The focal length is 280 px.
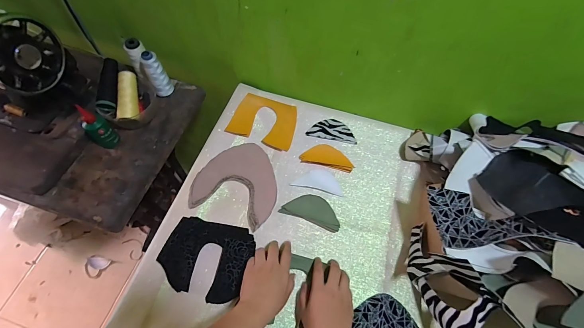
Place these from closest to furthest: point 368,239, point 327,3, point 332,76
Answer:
point 327,3 < point 368,239 < point 332,76

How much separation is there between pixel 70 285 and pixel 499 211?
1.46 metres

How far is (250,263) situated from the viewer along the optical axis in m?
0.46

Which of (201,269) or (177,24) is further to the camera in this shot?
(177,24)

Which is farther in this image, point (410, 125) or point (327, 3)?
point (410, 125)

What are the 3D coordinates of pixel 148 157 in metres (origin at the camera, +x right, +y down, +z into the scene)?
(-0.317, -0.014, 0.614)

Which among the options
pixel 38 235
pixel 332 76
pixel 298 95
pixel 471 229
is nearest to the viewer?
pixel 471 229

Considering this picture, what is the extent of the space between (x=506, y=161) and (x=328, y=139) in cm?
33.0

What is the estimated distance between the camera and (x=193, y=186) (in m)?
0.55

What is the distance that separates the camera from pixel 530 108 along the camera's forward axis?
1.735ft

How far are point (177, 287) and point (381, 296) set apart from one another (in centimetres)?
35.6

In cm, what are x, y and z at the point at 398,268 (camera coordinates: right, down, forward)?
(19.7, 19.3, 51.4)

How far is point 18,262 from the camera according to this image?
1140 mm

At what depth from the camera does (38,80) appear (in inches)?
21.04

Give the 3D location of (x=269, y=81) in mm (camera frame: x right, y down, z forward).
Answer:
(-54, -201, 676)

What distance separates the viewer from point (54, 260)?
117.2cm

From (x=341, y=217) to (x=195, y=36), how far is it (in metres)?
0.52

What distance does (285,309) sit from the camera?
0.48 meters

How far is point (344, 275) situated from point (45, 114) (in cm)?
70.5

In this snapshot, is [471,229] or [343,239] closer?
[471,229]

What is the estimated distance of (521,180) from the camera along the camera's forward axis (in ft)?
1.29

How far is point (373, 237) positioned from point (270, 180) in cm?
23.5

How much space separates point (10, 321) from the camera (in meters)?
1.05
